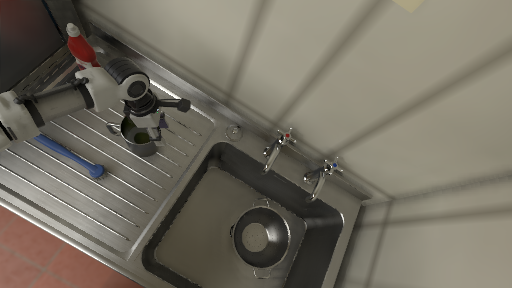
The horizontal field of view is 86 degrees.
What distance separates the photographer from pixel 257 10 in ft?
1.989

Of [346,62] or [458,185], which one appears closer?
[346,62]

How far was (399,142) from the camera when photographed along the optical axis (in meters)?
0.733

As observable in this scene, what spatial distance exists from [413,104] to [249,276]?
35.71 inches

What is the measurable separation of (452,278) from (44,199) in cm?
109.2

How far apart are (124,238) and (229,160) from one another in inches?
18.74

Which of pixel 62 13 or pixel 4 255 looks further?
pixel 4 255

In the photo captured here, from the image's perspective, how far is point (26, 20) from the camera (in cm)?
78.8

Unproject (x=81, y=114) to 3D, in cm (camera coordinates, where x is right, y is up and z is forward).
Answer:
(-57.7, 9.8, 90.6)

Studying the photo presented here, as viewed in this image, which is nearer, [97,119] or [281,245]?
[97,119]

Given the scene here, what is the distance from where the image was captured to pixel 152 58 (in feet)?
3.187

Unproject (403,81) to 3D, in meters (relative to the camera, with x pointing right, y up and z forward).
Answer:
(0.311, 0.132, 0.577)

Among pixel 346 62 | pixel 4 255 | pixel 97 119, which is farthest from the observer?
pixel 4 255

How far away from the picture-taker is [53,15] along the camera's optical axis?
85.4cm

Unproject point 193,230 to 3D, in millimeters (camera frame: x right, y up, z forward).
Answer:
(-259, -359, 1137)

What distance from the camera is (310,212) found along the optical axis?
118.0 centimetres

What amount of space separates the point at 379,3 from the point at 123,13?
0.746 metres

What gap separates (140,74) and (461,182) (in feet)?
2.776

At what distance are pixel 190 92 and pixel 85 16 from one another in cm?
44.6

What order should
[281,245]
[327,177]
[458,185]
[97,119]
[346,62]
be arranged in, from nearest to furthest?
1. [346,62]
2. [458,185]
3. [97,119]
4. [327,177]
5. [281,245]

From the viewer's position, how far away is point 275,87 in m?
0.792

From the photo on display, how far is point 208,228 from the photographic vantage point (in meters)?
1.155

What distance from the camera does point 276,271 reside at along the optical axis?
46.09 inches
